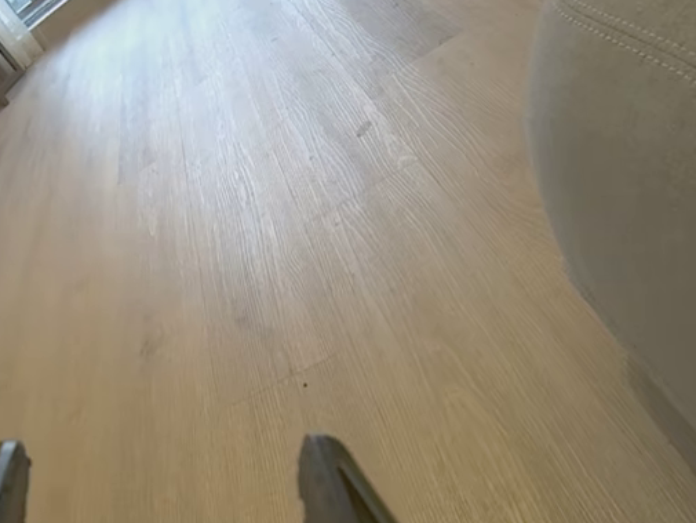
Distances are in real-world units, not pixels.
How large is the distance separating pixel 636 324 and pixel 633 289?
0.033 meters

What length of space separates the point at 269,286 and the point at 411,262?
212mm

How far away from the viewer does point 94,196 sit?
1.604 metres

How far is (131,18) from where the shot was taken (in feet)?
9.341

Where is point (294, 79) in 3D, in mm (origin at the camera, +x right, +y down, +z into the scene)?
(-115, -375, 1492)

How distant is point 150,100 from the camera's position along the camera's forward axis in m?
1.906

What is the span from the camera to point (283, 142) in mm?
1304

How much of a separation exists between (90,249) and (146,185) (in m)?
0.195

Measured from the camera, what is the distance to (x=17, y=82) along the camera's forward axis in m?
3.211

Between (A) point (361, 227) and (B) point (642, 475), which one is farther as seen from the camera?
(A) point (361, 227)

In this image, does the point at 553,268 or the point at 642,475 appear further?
the point at 553,268

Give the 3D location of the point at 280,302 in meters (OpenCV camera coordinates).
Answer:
(-0.090, 0.057, 0.949)

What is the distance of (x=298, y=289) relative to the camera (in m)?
0.955

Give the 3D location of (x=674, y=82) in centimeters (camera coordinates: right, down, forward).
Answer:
(13.4, -7.4, 34.6)

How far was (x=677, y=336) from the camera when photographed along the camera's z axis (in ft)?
1.295

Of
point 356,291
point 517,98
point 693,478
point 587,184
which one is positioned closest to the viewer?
point 587,184

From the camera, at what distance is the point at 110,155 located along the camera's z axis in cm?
175.1

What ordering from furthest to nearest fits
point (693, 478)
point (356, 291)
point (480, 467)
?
point (356, 291) > point (480, 467) > point (693, 478)

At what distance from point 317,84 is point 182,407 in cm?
78.1

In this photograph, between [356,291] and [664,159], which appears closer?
[664,159]

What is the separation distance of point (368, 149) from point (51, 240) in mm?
827

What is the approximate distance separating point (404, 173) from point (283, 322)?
28.7 centimetres

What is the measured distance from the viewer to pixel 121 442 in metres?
0.873
